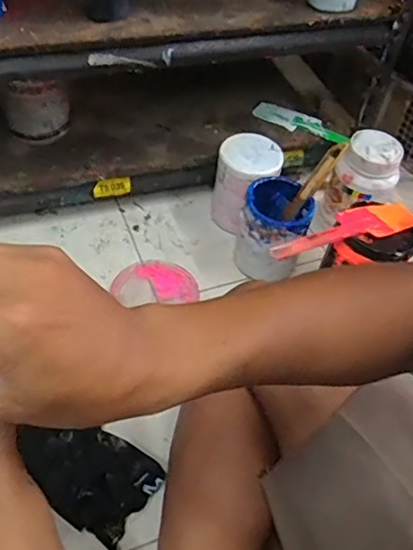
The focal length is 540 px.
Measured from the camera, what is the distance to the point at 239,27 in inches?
28.28

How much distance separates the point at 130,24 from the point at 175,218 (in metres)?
0.348

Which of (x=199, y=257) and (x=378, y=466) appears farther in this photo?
(x=199, y=257)

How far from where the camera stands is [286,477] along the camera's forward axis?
1.759 ft

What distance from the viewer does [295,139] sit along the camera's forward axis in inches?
37.81

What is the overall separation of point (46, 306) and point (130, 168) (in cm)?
67.6

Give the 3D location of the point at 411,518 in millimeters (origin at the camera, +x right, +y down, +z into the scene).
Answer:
(180, 211, 513)

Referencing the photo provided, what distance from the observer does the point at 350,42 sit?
2.760ft

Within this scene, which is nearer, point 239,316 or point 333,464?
point 239,316

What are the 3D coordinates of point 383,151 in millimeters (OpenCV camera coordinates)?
(274, -196, 848)

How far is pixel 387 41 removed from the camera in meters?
0.836

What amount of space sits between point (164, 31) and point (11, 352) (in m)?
0.598

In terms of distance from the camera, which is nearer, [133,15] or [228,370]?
[228,370]

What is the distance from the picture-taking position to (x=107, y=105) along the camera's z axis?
101.0 cm

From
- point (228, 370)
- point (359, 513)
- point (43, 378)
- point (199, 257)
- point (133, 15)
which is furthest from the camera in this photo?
point (199, 257)

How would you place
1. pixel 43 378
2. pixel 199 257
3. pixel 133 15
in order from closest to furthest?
pixel 43 378 < pixel 133 15 < pixel 199 257

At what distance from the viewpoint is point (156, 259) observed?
886mm

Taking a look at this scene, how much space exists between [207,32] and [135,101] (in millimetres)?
328

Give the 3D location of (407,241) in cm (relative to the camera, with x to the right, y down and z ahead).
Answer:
(26.8, -4.9, 74.6)

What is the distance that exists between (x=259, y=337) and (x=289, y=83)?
86.7 cm

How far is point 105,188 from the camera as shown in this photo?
0.888m

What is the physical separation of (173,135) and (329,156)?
0.315m

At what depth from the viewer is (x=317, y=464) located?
538 millimetres
